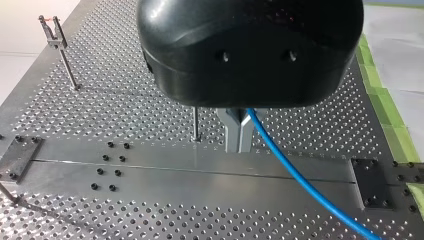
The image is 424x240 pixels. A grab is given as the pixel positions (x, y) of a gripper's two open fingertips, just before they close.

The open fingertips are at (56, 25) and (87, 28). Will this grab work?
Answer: No

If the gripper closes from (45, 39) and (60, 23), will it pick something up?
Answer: Yes

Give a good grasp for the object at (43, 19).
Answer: [[37, 28], [68, 34]]

